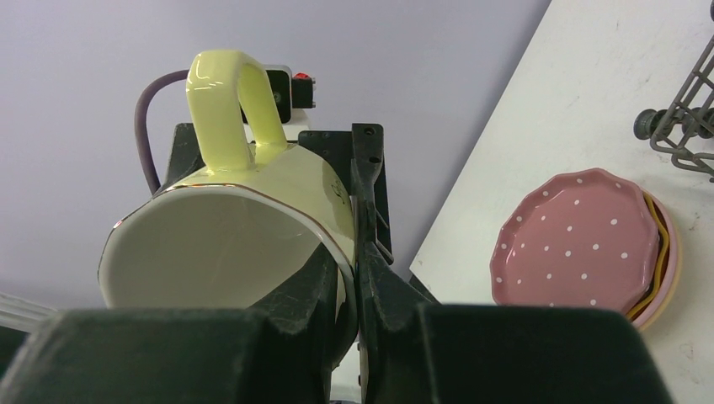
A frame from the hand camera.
(1) Tell me the distance between the camera and the pink plate @ column 581, row 240.
Solution: About 393 mm.
(2) The surface at column 490, row 82: how much farther than the surface at column 48, row 171?
Solution: About 137 mm.
(3) Looking at this photo, what's the depth of the surface at column 365, row 64?
Solution: About 675 mm.
(4) Looking at this photo, what's the depth of the surface at column 679, row 61?
Solution: About 429 mm.
